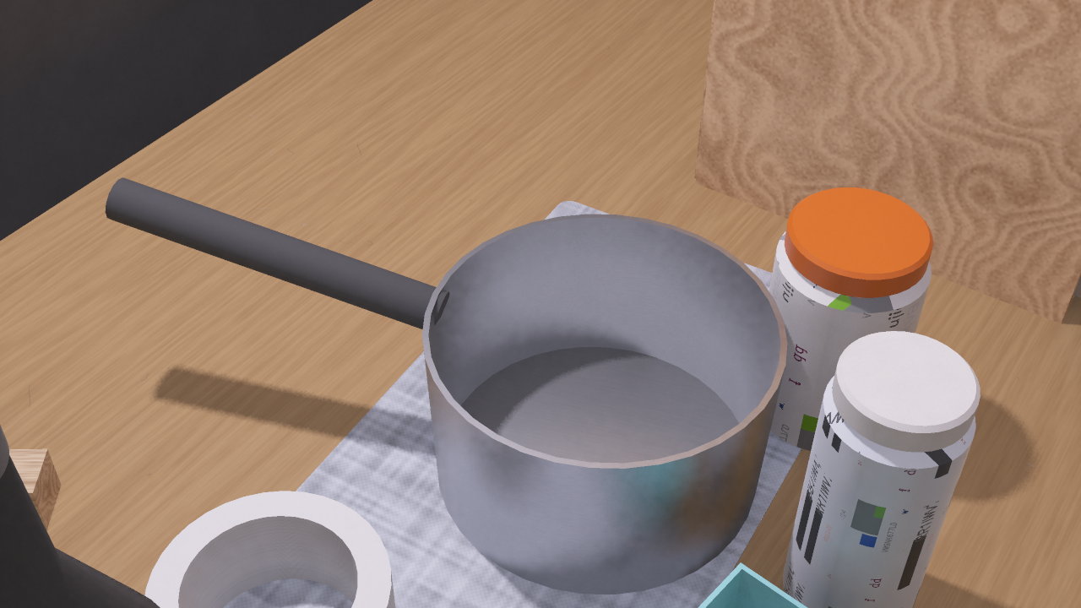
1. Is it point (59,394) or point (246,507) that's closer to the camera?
That would be point (246,507).
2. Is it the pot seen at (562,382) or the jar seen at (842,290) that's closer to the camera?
That would be the jar.
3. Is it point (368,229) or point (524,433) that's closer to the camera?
That would be point (524,433).
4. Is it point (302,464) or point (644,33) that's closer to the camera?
That would be point (302,464).
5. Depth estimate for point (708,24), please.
It's roughly 98.9 centimetres from the lens.
